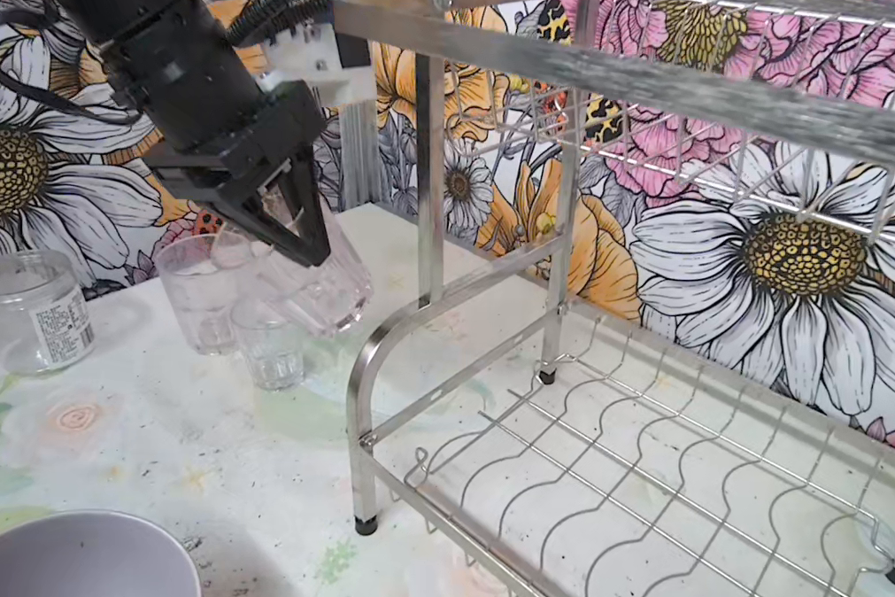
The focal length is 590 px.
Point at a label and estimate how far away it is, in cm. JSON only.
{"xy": [65, 326], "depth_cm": 55.4}
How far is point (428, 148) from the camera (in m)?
0.347
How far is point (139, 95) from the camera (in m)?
0.297
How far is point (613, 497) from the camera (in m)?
0.473
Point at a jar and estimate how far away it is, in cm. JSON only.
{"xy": [23, 289], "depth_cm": 52.6}
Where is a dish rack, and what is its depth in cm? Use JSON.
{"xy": [673, 507], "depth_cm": 47.1}
